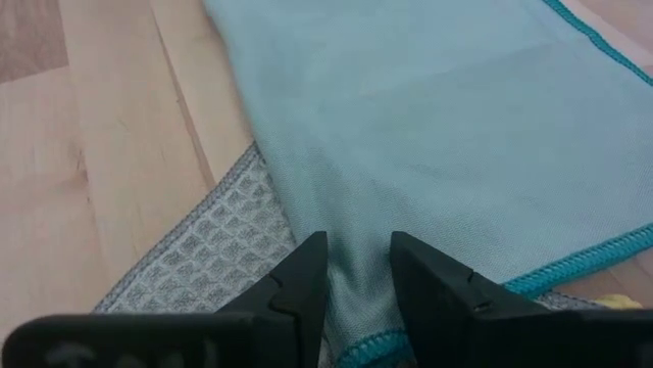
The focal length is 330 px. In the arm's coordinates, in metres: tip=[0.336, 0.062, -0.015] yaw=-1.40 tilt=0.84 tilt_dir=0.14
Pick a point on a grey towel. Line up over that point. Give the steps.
Grey towel: at (204, 260)
Spot straight below the gripper: (360, 242)
Error right in the picture ≈ -0.051 m
Error up in the picture ≈ -0.006 m
Picture right, in the arm's axes = (cos(yaw), sin(yaw)) = (cos(-1.40), sin(-1.40)) = (0.170, -0.985)
Picture up, in the arm's axes = (-sin(yaw), cos(yaw)) = (0.985, 0.170)
Move = error right · picture right + error up · picture up = -0.051 · (0.170, -0.985) + (-0.006) · (0.985, 0.170) = (-0.015, 0.049) m
Goal = tip + move = (0.336, 0.062) + (-0.015, 0.049) = (0.321, 0.111) m
Distance to move = √((-0.015)² + 0.049²) = 0.051 m
Lined up before moving (within 0.02 m)? 0.051 ≥ 0.02, so no
